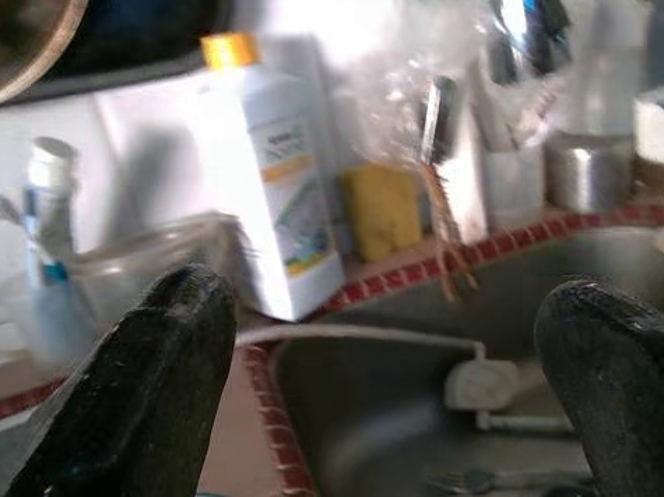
Guess how far the spot at pixel [509, 272] is from the lens.
A. 103.9 cm B. 15.2 cm C. 28.8 cm D. 54.7 cm
D. 54.7 cm
Guess how far the spot at pixel [436, 468] is from the lens.
A. 180.5 cm B. 76.6 cm C. 117.6 cm D. 49.9 cm
D. 49.9 cm
Guess how far the spot at pixel [9, 175] is from the lens.
A. 24.0 cm B. 6.3 cm C. 47.1 cm D. 12.3 cm
C. 47.1 cm
